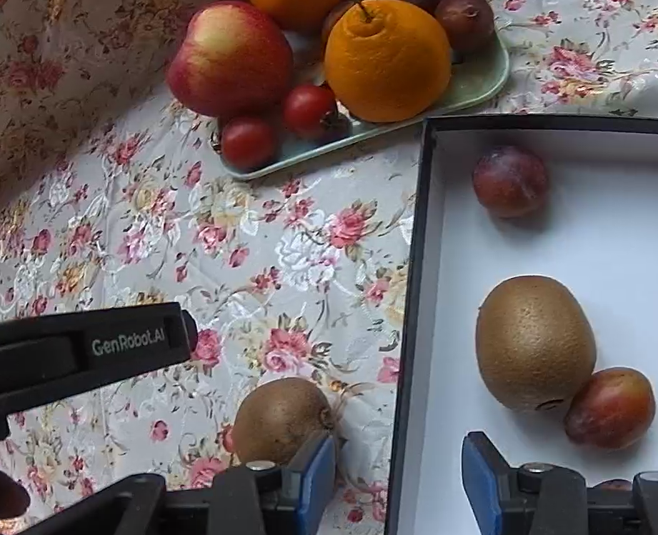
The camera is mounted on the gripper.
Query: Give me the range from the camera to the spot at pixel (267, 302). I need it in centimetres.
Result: 30.2 cm.
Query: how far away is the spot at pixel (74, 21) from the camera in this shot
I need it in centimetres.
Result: 34.1 cm.
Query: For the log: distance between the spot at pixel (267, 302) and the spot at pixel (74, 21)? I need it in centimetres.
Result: 26.5 cm.
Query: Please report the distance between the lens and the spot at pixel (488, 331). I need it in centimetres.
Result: 21.0 cm.
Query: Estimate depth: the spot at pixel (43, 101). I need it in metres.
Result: 0.396 m.
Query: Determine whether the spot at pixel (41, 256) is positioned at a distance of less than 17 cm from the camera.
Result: No.
